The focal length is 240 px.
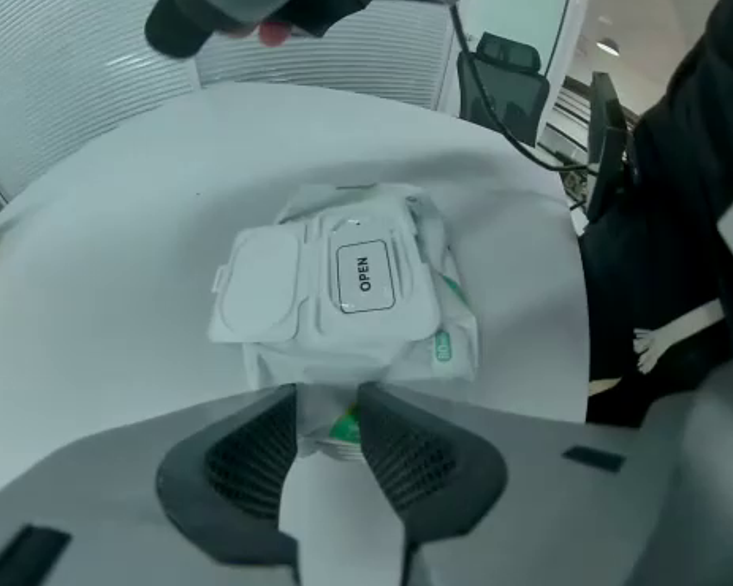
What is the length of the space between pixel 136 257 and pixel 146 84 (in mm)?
905

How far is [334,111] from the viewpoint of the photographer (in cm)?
40.4

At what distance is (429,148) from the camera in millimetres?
340

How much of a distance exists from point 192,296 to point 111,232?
0.604 feet

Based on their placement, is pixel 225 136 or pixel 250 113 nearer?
pixel 225 136

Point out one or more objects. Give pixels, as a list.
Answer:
- pack (353, 287)

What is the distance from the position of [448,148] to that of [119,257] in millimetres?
483

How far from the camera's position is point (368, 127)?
0.368 m

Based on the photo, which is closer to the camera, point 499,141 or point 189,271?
point 189,271

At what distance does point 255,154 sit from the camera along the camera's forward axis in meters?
0.290

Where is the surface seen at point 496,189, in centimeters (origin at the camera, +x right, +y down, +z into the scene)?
(18.4, -13.8, 29.9)

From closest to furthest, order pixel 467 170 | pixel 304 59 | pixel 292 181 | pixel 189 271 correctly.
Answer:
pixel 189 271 < pixel 292 181 < pixel 467 170 < pixel 304 59

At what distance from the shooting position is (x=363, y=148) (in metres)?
0.321

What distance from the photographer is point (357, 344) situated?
0.377 ft

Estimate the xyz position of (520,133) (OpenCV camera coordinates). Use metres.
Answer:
(0.790, -0.754, 0.954)

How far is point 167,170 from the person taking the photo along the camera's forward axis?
25.8 centimetres

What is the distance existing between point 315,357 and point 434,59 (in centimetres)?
131.8

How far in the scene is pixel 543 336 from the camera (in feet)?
0.616
